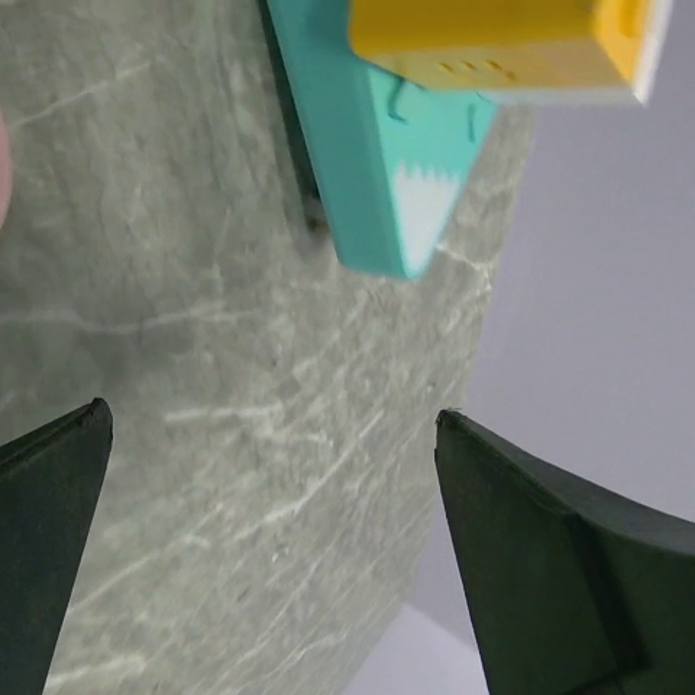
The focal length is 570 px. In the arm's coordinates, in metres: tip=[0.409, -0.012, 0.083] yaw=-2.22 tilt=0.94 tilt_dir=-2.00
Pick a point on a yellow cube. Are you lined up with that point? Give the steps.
Yellow cube: pixel (542, 51)
Where the gripper would land if it went straight down: (111, 326)
Error right in the picture ≈ 0.066 m
Error up in the picture ≈ 0.080 m
Picture right, in the arm's axes = (cos(yaw), sin(yaw)) = (cos(-2.22), sin(-2.22)) = (-0.605, -0.797)
Picture up, in the arm's axes = (-sin(yaw), cos(yaw)) = (0.797, -0.605)
Move = error right * picture right + error up * picture up = 0.066 * (-0.605, -0.797) + 0.080 * (0.797, -0.605) = (0.024, -0.101) m
Goal = tip + move = (0.409, -0.012) + (0.024, -0.101) = (0.433, -0.113) m
Length of the move = sqrt(0.024^2 + (-0.101)^2) = 0.104 m
Lined up (within 0.02 m)? 0.104 >= 0.02, so no
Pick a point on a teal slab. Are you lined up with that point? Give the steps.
Teal slab: pixel (393, 145)
Where the gripper would land if it went straight down: (111, 326)
Error right in the picture ≈ 0.084 m
Error up in the picture ≈ 0.043 m
Picture right, in the arm's axes = (cos(yaw), sin(yaw)) = (cos(-2.22), sin(-2.22)) = (-0.605, -0.797)
Picture up, in the arm's axes = (-sin(yaw), cos(yaw)) = (0.797, -0.605)
Move = error right * picture right + error up * picture up = 0.084 * (-0.605, -0.797) + 0.043 * (0.797, -0.605) = (-0.017, -0.093) m
Goal = tip + move = (0.409, -0.012) + (-0.017, -0.093) = (0.392, -0.105) m
Length of the move = sqrt((-0.017)^2 + (-0.093)^2) = 0.095 m
Lined up (within 0.02 m)? 0.095 >= 0.02, so no
